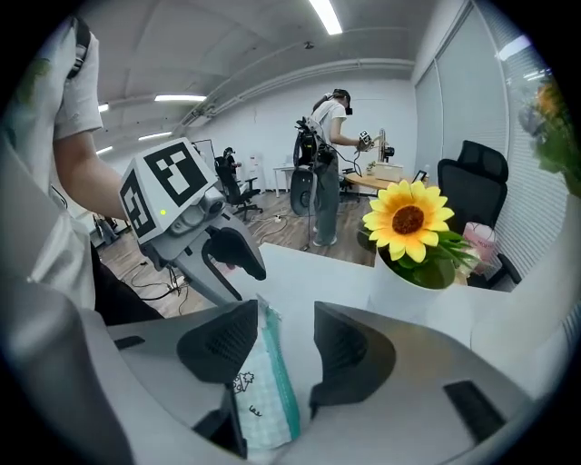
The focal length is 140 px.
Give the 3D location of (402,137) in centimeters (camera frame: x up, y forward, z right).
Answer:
(173.3, 169.3, 201.8)

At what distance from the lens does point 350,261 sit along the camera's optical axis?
1280mm

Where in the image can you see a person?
(322, 173)

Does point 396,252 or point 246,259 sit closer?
point 396,252

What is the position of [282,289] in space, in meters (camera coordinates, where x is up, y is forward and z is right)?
(-0.096, 0.235, -0.010)

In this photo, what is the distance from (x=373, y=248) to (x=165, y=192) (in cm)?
164.1

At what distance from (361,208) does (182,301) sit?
9.253 ft

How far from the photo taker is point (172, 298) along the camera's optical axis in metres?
1.032

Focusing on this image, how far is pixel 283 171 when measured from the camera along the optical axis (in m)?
3.025

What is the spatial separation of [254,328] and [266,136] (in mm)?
3644

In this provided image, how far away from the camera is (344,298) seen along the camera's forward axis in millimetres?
205

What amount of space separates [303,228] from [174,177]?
1813mm

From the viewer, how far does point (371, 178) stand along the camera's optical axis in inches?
43.81

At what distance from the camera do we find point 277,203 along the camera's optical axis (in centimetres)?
279.1

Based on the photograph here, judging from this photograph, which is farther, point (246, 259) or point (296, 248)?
point (296, 248)

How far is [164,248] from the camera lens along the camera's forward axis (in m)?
0.100

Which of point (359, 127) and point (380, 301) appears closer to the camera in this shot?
point (380, 301)

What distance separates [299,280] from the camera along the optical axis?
0.250 m

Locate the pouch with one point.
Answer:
[259,390]
